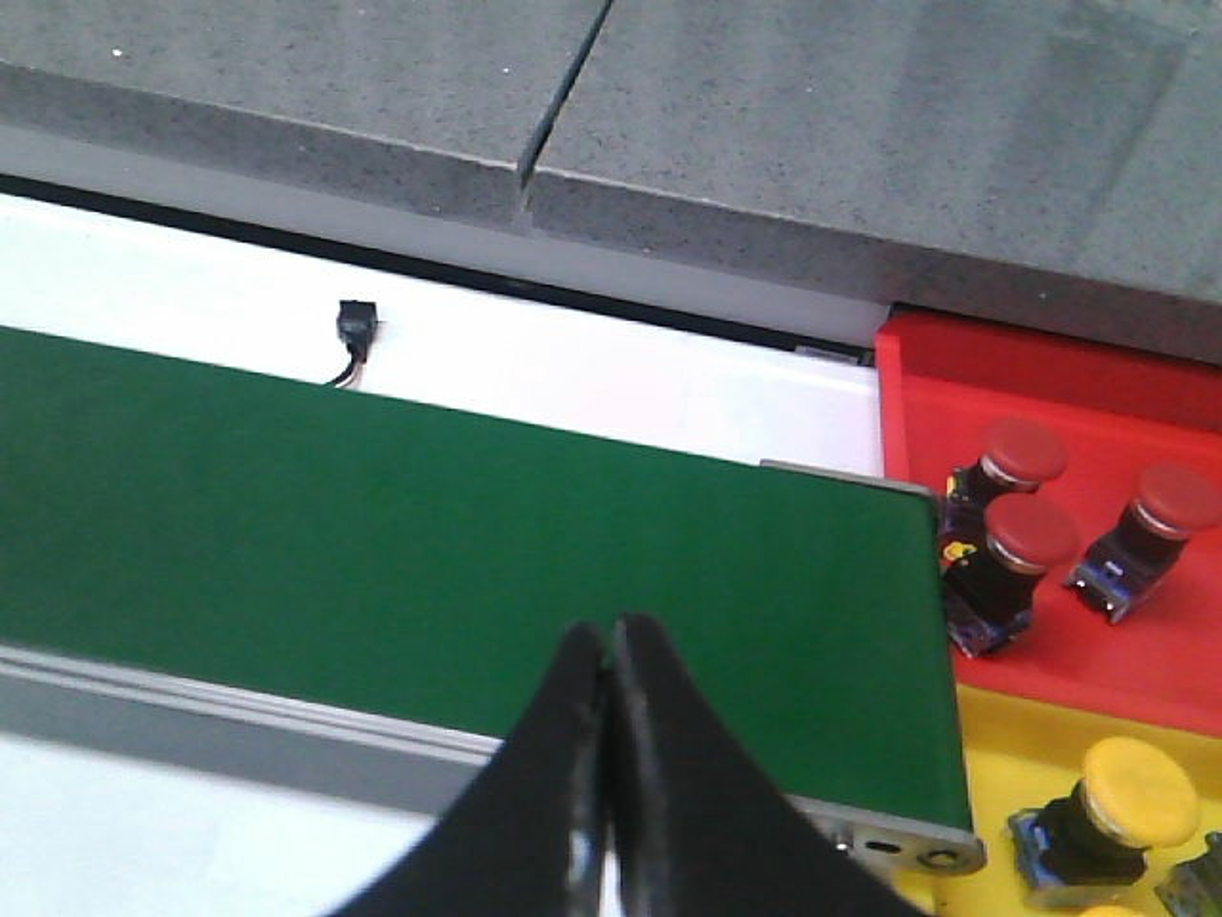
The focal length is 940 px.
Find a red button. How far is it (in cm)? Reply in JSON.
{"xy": [1020, 444], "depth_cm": 42.8}
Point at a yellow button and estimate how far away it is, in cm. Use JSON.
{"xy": [1138, 793], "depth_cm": 31.3}
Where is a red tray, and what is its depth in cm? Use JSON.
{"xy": [1127, 409], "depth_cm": 56.3}
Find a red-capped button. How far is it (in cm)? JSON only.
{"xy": [1033, 530], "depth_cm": 39.1}
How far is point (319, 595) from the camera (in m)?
0.34
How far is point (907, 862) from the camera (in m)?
0.32
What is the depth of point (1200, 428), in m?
0.56
